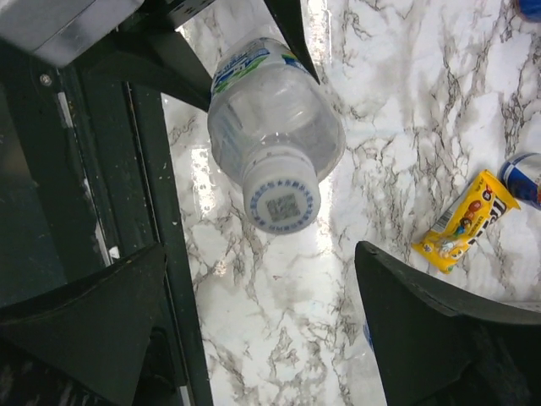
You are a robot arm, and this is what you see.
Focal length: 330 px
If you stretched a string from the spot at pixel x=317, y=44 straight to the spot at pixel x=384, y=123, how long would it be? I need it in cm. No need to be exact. 11 centimetres
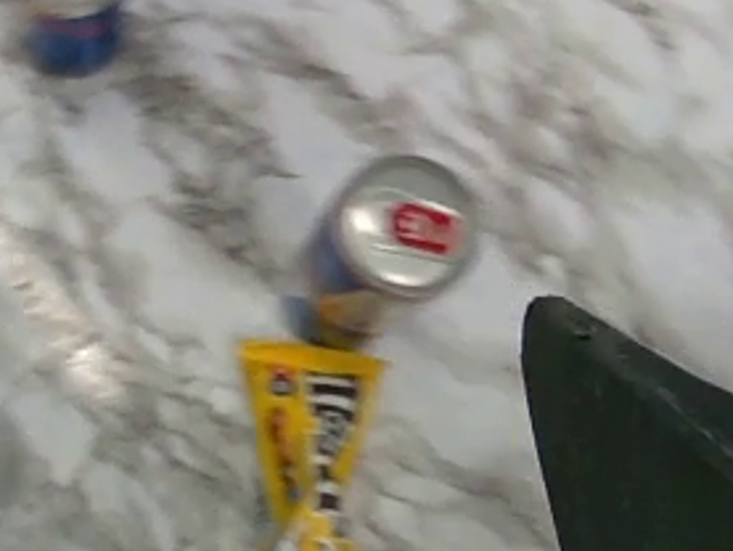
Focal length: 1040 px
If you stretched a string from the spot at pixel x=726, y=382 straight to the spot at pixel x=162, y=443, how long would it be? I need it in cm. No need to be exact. 27 centimetres
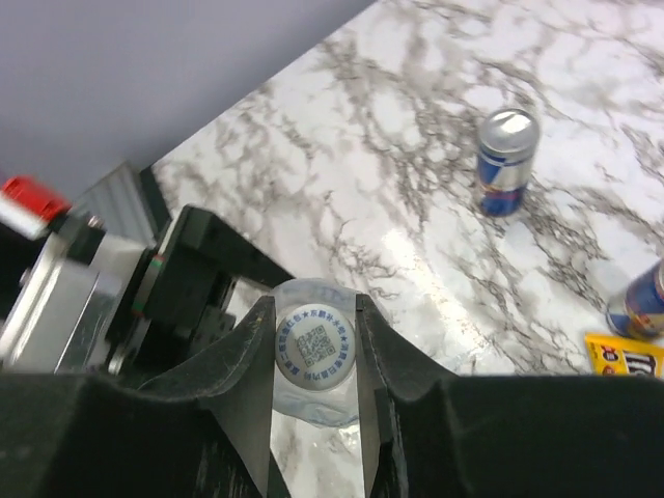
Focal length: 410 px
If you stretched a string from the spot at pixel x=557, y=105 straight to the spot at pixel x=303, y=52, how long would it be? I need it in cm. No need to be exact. 42 centimetres
